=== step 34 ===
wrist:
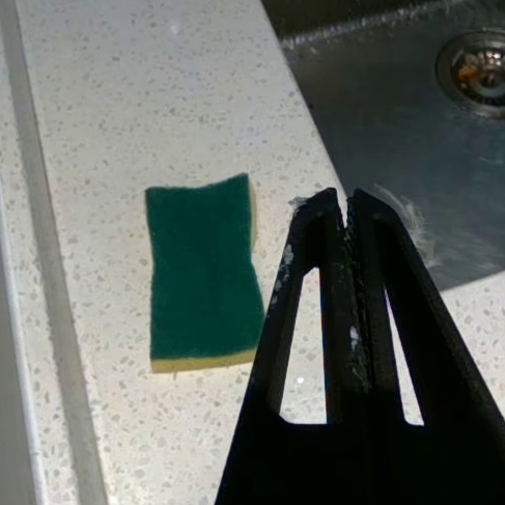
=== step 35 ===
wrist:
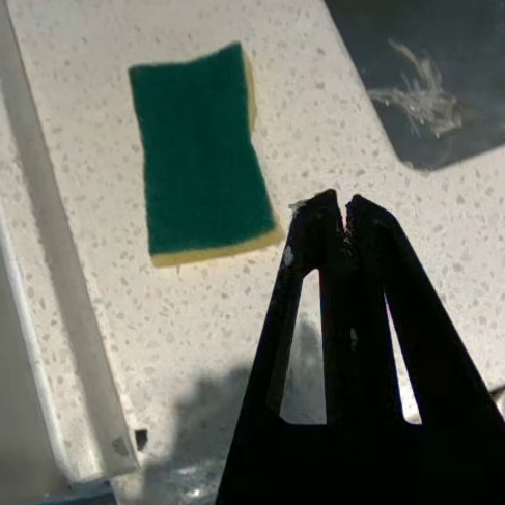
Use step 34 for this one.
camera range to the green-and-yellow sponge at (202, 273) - 34.0 centimetres
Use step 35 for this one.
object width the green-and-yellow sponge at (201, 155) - 5.2 centimetres
